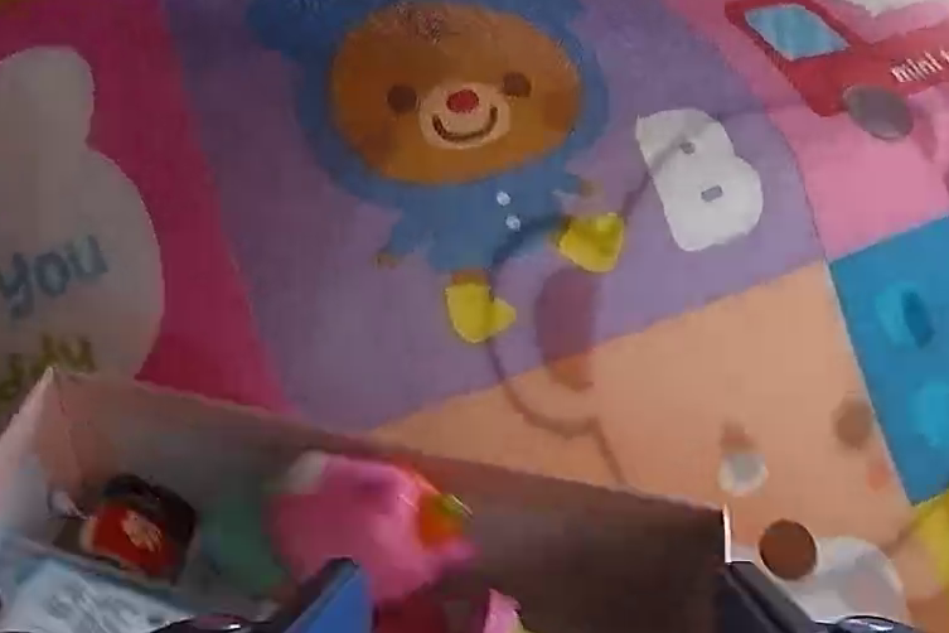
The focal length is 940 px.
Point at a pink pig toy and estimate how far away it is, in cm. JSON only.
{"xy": [366, 510], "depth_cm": 23.5}
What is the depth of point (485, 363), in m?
0.32
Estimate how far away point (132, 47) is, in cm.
30.3
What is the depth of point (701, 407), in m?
0.33
